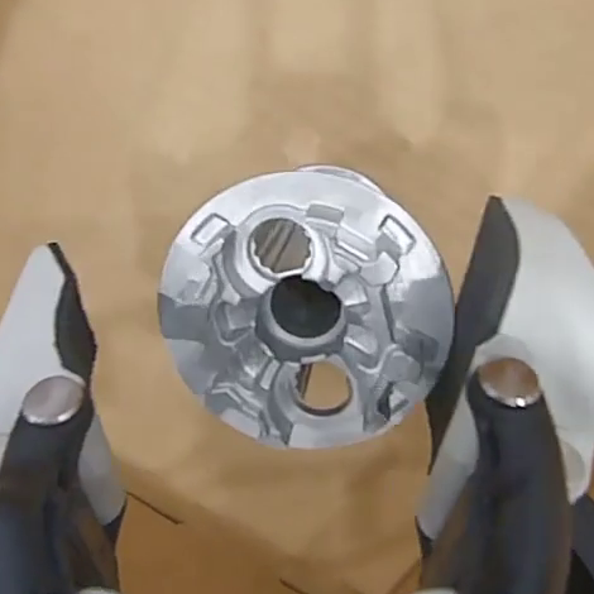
Q1. How wide is the metal hub where the fingers would close on it? No need to be exact. Don't use digits.
A1. five centimetres

